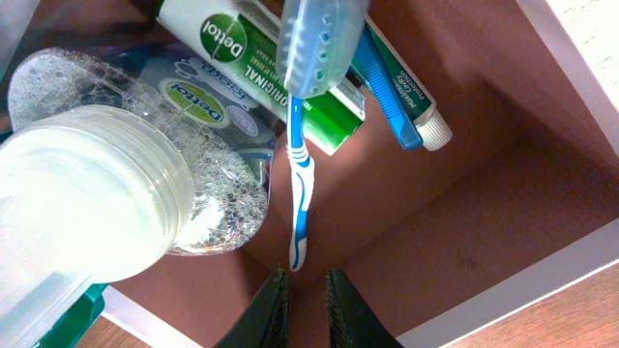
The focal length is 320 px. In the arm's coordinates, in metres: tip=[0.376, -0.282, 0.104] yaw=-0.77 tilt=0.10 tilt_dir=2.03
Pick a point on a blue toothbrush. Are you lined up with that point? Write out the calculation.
Blue toothbrush: pixel (302, 184)
Going straight down, the gripper lands at: (325, 156)
Error right in the image ≈ -0.009 m
Error up in the image ≈ 0.004 m
Image right, in the arm's axes = (cos(yaw), sin(yaw)) = (cos(-0.77), sin(-0.77)) = (0.718, -0.696)
Image up, in the arm's axes = (-sin(yaw), cos(yaw)) = (0.696, 0.718)
Move = error right × image right + error up × image up = -0.009 × (0.718, -0.696) + 0.004 × (0.696, 0.718) = (-0.004, 0.009) m
Goal = tip + move = (0.376, -0.282) + (-0.004, 0.009) = (0.372, -0.273) m
Length of the move = √((-0.004)² + 0.009²) = 0.010 m
Lined up (within 0.02 m)? 0.010 < 0.02, so yes
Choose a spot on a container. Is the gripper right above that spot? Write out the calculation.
Container: pixel (455, 184)
Going straight down, the gripper lands at: (325, 156)
Error right in the image ≈ 0.080 m
Error up in the image ≈ -0.014 m
Image right, in the arm's axes = (cos(yaw), sin(yaw)) = (cos(-0.77), sin(-0.77)) = (0.718, -0.696)
Image up, in the arm's axes = (-sin(yaw), cos(yaw)) = (0.696, 0.718)
Move = error right × image right + error up × image up = 0.080 × (0.718, -0.696) + (-0.014) × (0.696, 0.718) = (0.048, -0.066) m
Goal = tip + move = (0.376, -0.282) + (0.048, -0.066) = (0.424, -0.348) m
Length of the move = √(0.048² + (-0.066)²) = 0.082 m
Lined up (within 0.02 m)? 0.082 ≥ 0.02, so no
